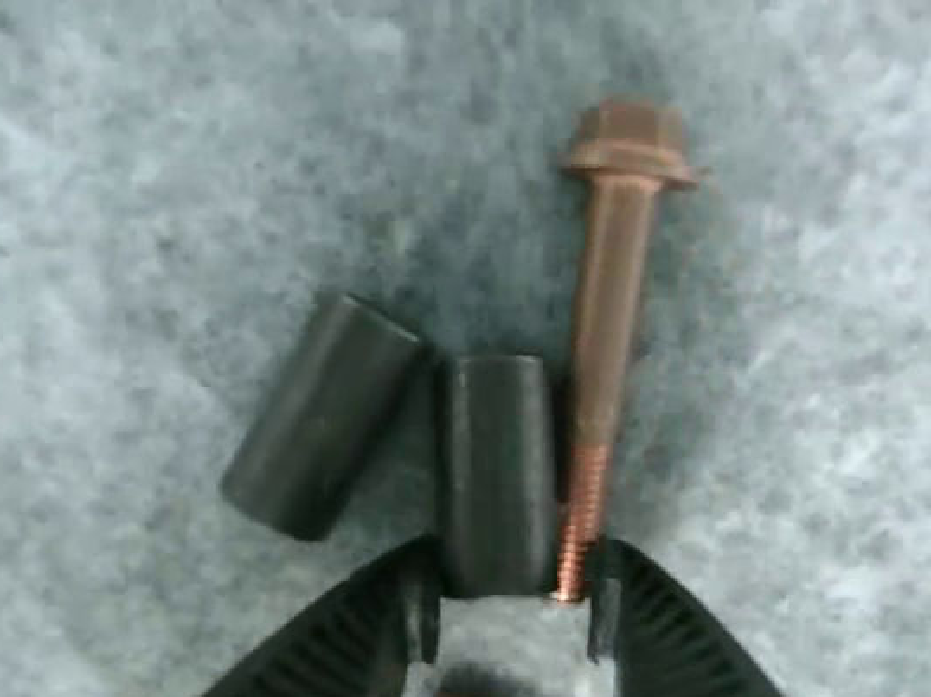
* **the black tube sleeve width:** 1.5 cm
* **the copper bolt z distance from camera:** 11.5 cm
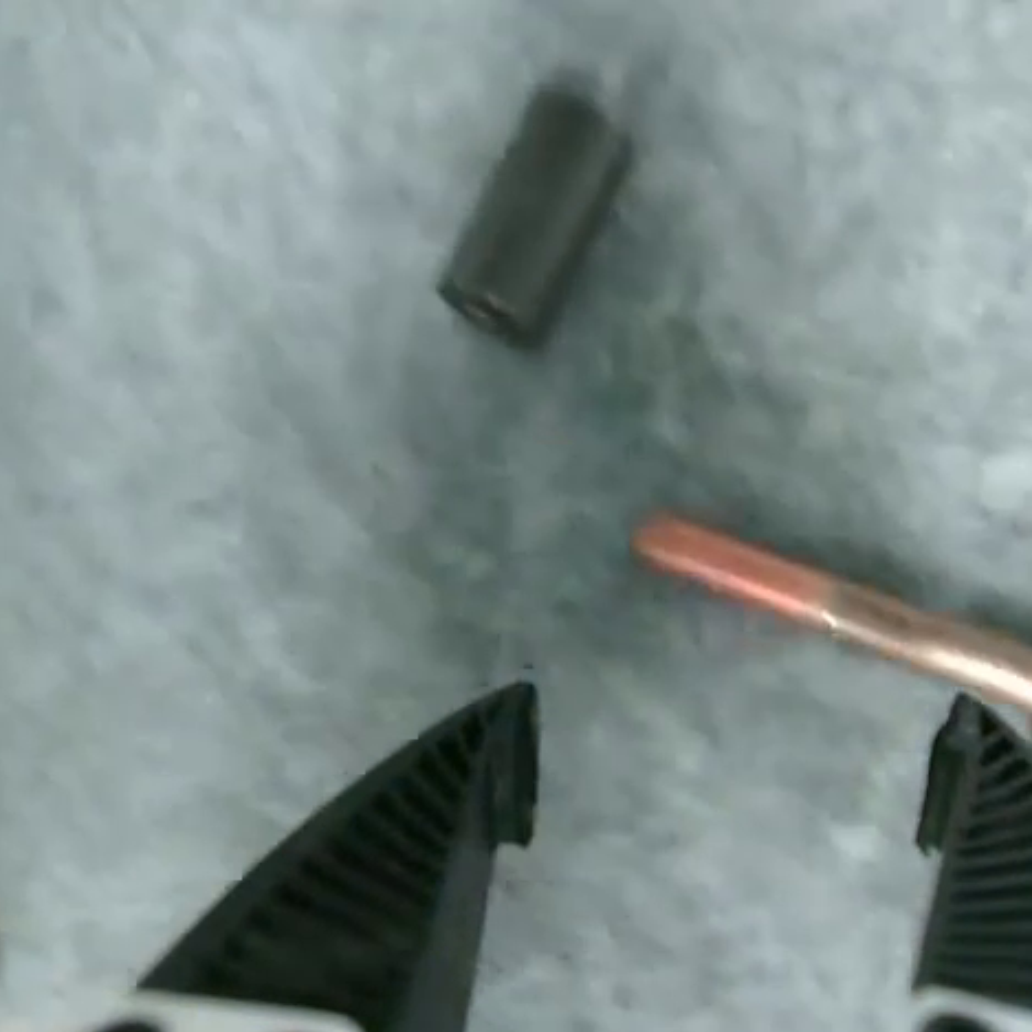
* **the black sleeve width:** 1.8 cm
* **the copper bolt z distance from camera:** 14.4 cm
